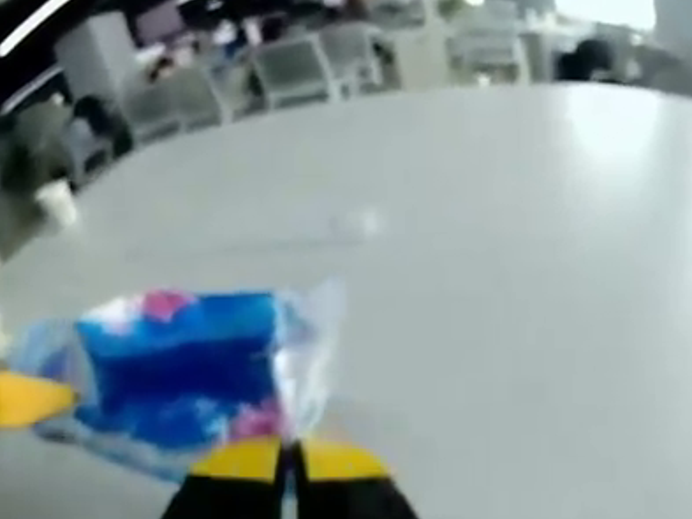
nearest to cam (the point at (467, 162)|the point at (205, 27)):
The point at (467, 162).
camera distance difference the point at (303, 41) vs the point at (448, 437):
162 centimetres.
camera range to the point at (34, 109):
343 centimetres.
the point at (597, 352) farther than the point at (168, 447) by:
7 centimetres.
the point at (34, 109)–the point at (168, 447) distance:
563 centimetres.
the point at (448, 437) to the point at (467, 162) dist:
35 centimetres.
